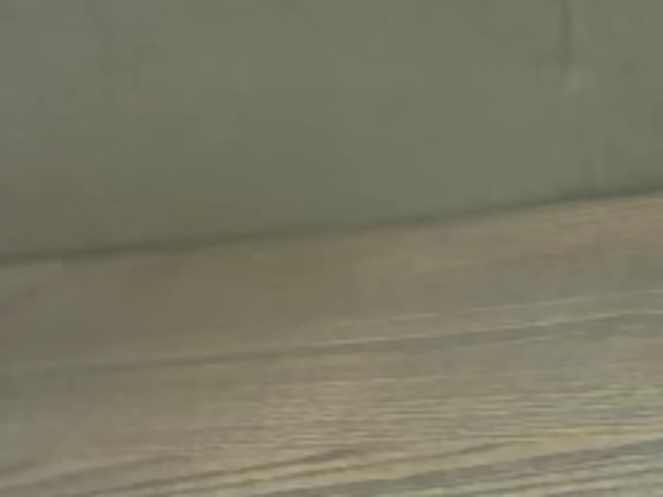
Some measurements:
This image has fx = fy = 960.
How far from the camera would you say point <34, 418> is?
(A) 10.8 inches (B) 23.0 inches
B
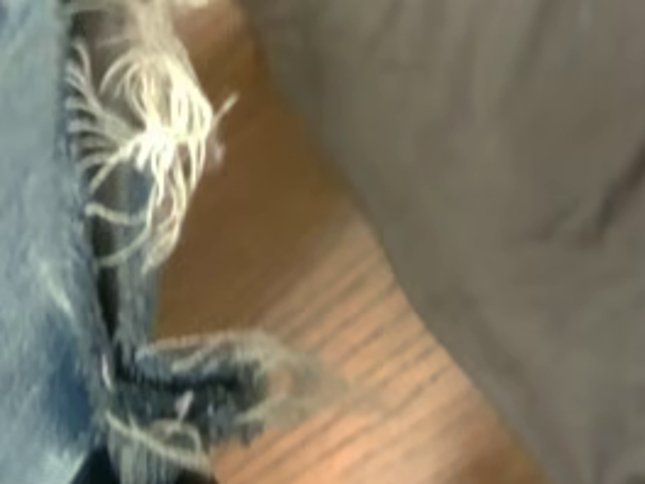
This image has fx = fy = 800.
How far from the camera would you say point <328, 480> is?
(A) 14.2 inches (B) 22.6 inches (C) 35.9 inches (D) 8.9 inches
A
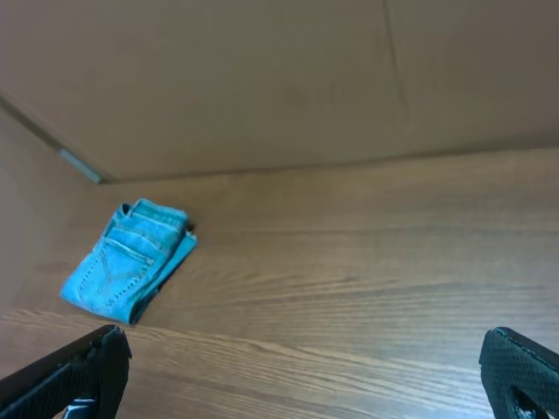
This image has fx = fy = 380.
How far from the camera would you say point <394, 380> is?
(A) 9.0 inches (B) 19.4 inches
B
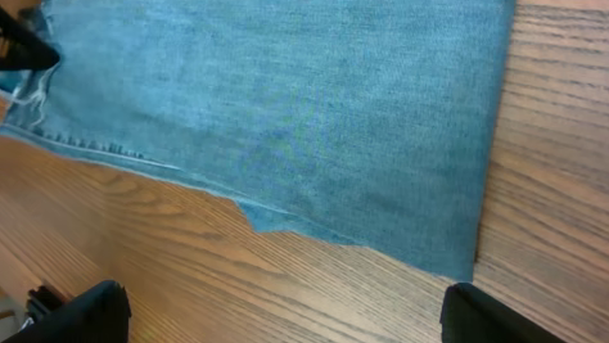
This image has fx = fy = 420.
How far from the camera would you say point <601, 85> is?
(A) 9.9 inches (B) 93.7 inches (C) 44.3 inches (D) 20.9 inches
A
